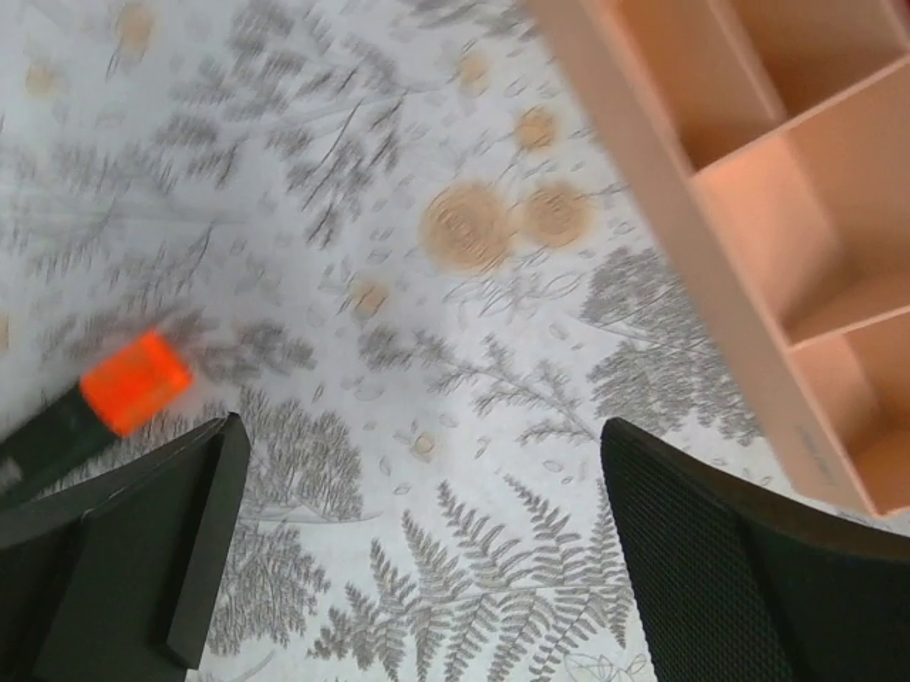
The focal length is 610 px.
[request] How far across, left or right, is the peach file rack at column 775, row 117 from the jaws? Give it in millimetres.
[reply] Right by 127 mm.
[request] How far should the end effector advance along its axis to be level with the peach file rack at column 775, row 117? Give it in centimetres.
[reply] 12.4 cm.
